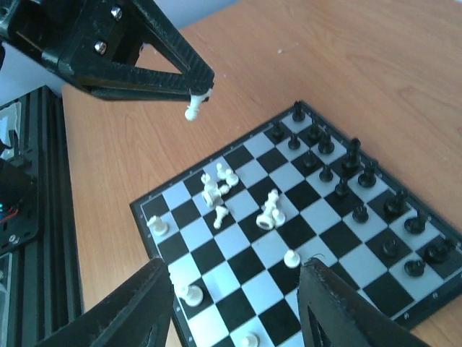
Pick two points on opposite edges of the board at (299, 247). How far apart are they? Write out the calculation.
Physical span ≈ 28.0 cm
Opposite edges: (175, 323), (402, 185)
Apparent span = √((402 − 175)² + (323 − 185)²) = 266 px
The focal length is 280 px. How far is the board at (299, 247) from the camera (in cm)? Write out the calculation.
Distance = focal length × physical span / apparent span = 280 × 28.0 / 266 = 29.5 cm
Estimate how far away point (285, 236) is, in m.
0.305
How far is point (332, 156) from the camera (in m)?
0.344
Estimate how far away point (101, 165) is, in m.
0.455
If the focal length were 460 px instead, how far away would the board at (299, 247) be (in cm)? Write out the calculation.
Distance = focal length × physical span / apparent span = 460 × 28.0 / 266 = 48.4 cm
